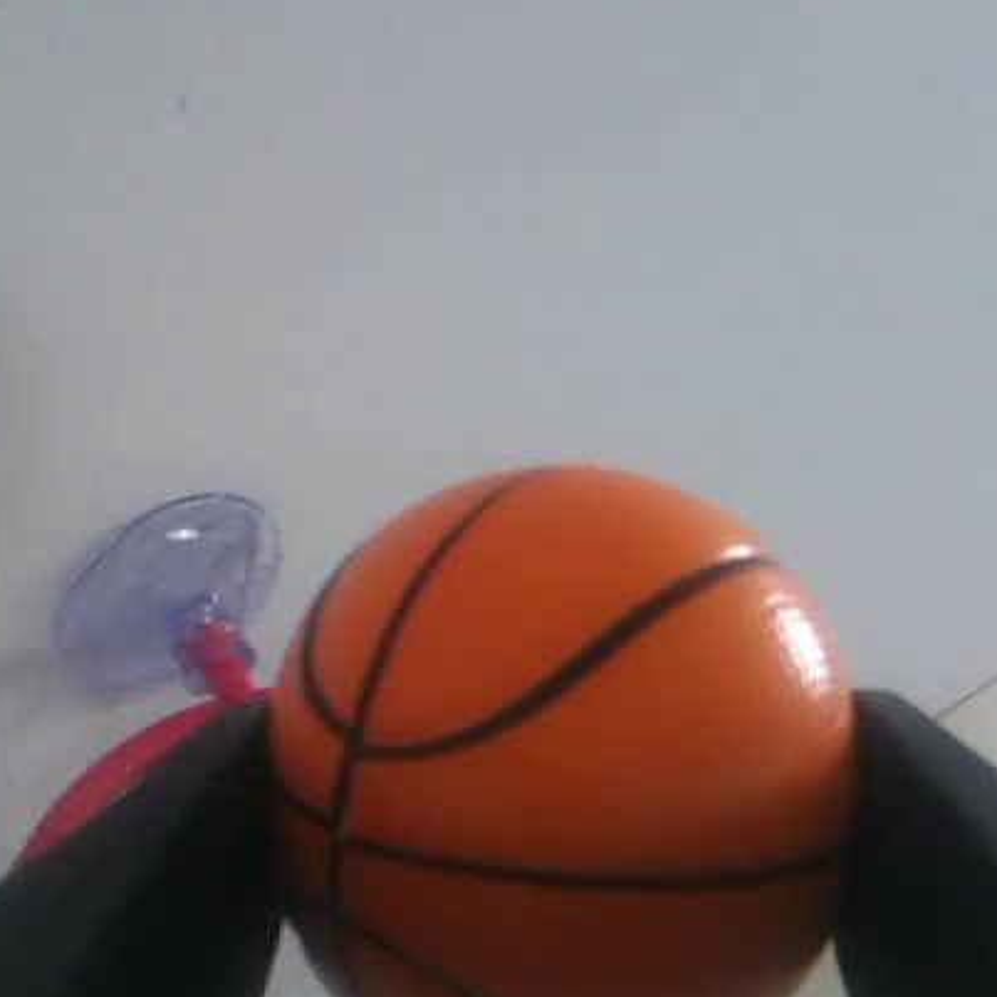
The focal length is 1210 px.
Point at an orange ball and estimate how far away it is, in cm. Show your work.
Location: (565, 711)
Edge pixels: (280, 784), (849, 784)
Size in pixels = 849 − 280 = 569 px
True size ≈ 5.0 cm
Depth = focal length × true size ÷ size in pixels = 1210 × 5.0 ÷ 569 = 10.6 cm
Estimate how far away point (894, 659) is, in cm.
54.4
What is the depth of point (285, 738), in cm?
10.6
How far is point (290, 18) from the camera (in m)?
0.152
